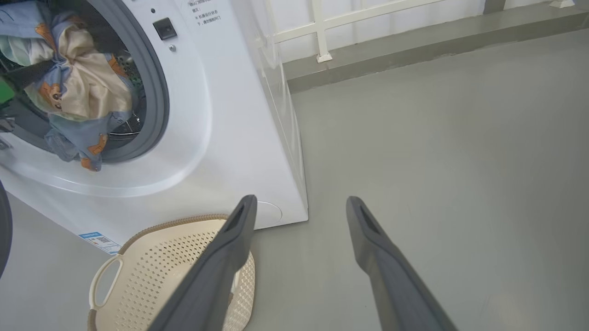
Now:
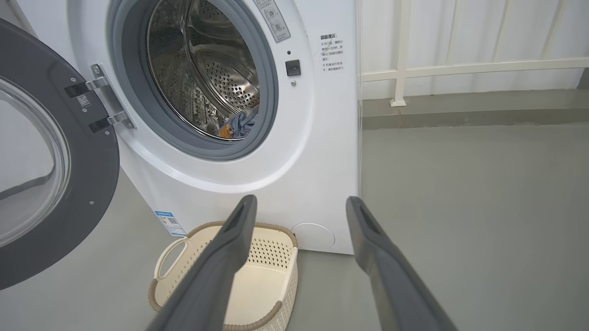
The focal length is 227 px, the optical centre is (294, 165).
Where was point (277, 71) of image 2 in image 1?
[148, 37]
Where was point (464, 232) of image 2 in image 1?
[401, 170]
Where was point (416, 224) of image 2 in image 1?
[358, 173]
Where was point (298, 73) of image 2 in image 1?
[173, 35]
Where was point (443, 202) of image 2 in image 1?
[379, 146]
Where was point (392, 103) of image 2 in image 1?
[318, 59]
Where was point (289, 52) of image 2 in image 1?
[153, 10]
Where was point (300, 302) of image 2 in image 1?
[259, 281]
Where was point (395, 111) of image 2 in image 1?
[322, 67]
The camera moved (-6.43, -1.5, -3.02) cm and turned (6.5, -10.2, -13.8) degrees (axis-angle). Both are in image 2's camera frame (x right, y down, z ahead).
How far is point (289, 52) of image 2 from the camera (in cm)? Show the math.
Match in image 1: (153, 10)
Lens distortion: too large to triangulate
Depth by eye ~ 32.5 cm
